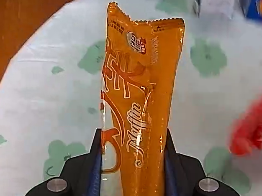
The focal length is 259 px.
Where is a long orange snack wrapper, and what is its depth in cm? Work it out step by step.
Pixel: (138, 116)
Edges: (102, 133), (166, 138)
Apparent size = √((166 - 102)² + (138 - 133)²) = 64 px
True size ≈ 2.7 cm
Depth = focal length · true size / apparent size = 259 · 2.7 / 64 = 10.9 cm
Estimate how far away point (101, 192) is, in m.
0.094
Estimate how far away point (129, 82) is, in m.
0.117
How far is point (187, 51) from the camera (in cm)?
30.8
